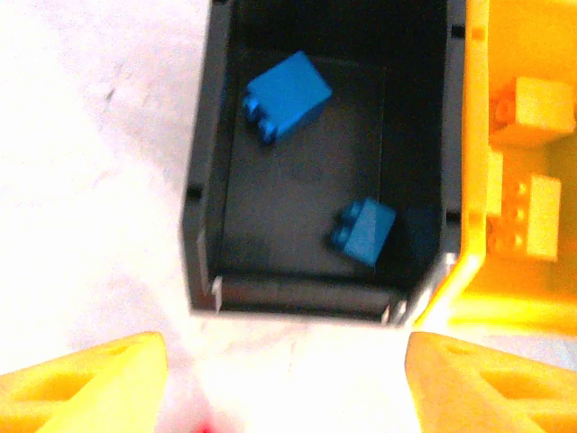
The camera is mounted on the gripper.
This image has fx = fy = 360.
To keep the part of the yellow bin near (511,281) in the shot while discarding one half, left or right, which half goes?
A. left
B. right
A. left

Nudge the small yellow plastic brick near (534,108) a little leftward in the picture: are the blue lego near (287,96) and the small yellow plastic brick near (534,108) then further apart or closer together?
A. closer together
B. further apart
A. closer together

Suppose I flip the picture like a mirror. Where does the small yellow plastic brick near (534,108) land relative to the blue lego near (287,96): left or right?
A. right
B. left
B. left

